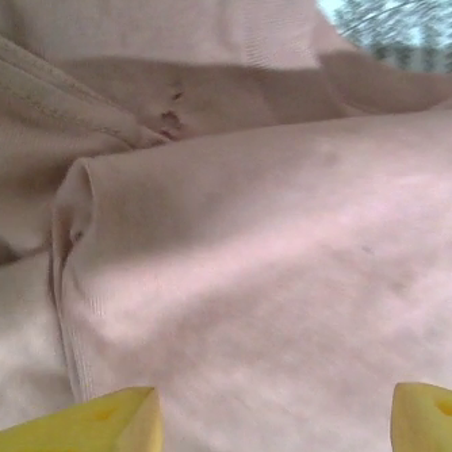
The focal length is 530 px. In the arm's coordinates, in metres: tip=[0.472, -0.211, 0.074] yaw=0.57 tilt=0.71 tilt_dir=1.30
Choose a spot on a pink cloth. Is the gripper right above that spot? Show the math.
Pink cloth: at (191, 199)
Where the gripper would land: (186, 357)
Offset right in the image ≈ 0.000 m
Offset up in the image ≈ 0.038 m
Image right, in the arm's axes = (cos(yaw), sin(yaw)) = (cos(0.57), sin(0.57)) = (0.842, 0.540)
Image up, in the arm's axes = (-sin(yaw), cos(yaw)) = (-0.540, 0.842)
Move = offset right × image right + offset up × image up = 0.000 × (0.842, 0.540) + 0.038 × (-0.540, 0.842) = (-0.021, 0.032) m
Target = tip + move = (0.472, -0.211) + (-0.021, 0.032) = (0.451, -0.179) m
Distance to move = √((-0.021)² + 0.032²) = 0.038 m
Lined up (within 0.02 m)? 0.038 ≥ 0.02, so no
